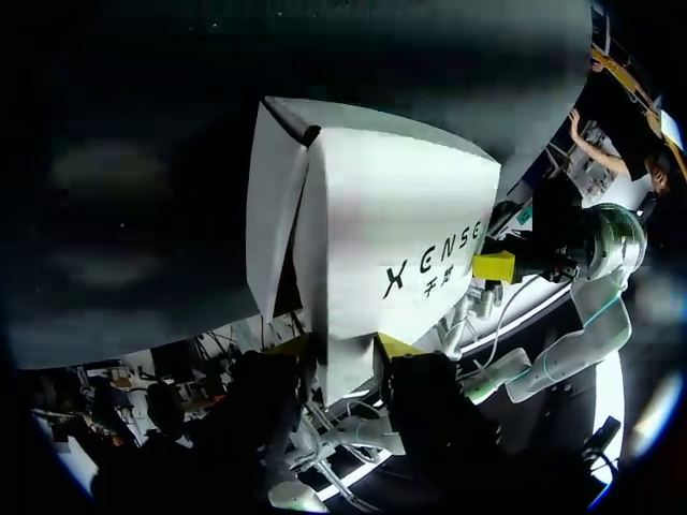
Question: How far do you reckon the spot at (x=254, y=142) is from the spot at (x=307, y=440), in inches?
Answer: about 40.7 inches

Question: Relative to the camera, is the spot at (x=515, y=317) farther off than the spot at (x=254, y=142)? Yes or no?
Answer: yes

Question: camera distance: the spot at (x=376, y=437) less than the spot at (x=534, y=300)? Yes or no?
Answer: yes

